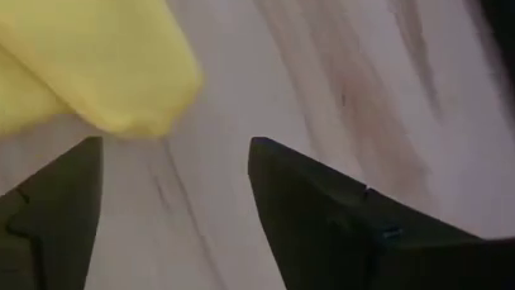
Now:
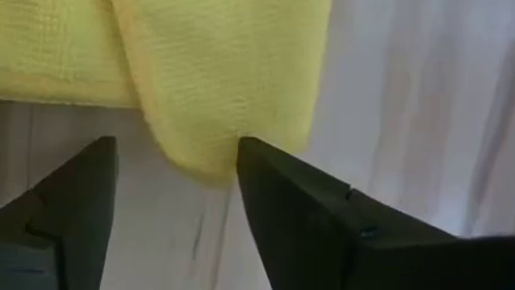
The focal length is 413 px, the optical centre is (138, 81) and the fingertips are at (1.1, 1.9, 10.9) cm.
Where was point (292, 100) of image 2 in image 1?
[173, 62]
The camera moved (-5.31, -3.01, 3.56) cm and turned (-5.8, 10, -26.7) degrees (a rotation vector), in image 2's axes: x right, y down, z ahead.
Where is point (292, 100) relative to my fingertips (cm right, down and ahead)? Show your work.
Same point in image 1: (173, 62)
Lens distortion: small
Corrected for the turn = (173, 62) rotated by (5.8, -10, 26.7) degrees = (118, 23)
Disparity in x = 118 - 292 = -174 px
Pixels from centre = 118 - 138 = -20 px
Depth = (focal length * move right - pixels from centre * move ahead) / disparity = (413 * (-5.31) - (-20) * 3.56) / (-174) = (-2193.03 - (-71.2)) / (-174) = -2121.83 / (-174) = 12.2 cm
Right of the camera = (x - centre x) * depth / focal length = (292 - 138) * 12.2 / 413 = 4.5 cm
Down from the camera = (y - centre y) * depth / focal length = (100 - 81) * 12.2 / 413 = 0.6 cm
From the fingertips = (right, down, depth) - fingertips = (4.5, 0.6, 12.2) - (1.1, 1.9, 10.9) = (3.4, -1.3, 1.3) cm
Between the fingers? no
